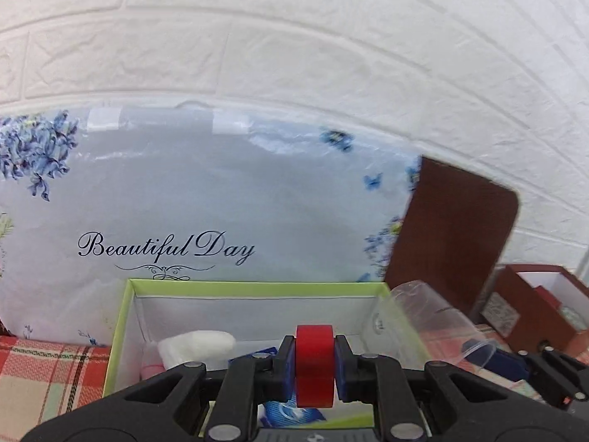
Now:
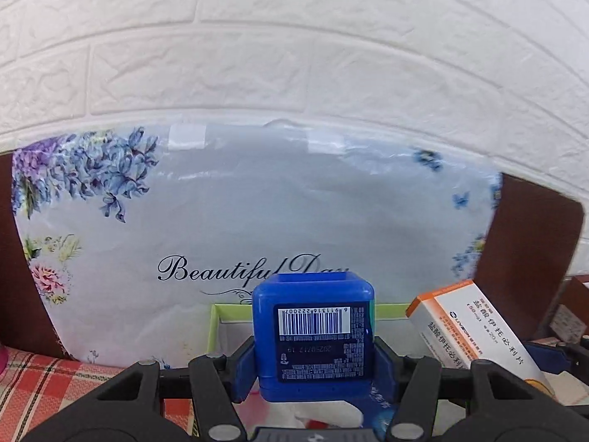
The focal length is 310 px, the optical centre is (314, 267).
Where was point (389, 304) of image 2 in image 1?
[298, 283]
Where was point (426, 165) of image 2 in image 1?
[334, 145]
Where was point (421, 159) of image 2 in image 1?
[329, 139]
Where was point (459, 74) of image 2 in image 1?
[382, 56]
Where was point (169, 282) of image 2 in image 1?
[89, 257]
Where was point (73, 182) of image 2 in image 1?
[6, 163]
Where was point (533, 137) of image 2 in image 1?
[463, 122]
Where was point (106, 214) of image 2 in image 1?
[33, 194]
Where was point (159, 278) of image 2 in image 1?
[80, 254]
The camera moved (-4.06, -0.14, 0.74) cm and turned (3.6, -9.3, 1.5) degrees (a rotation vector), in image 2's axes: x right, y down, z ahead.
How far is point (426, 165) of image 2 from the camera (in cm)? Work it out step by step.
Match in image 1: (334, 145)
Lens distortion: too large to triangulate
Depth by eye ≈ 24.7 cm
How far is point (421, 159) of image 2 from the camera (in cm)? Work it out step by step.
Match in image 1: (329, 139)
Lens distortion: too large to triangulate
Depth by eye ≈ 24.5 cm
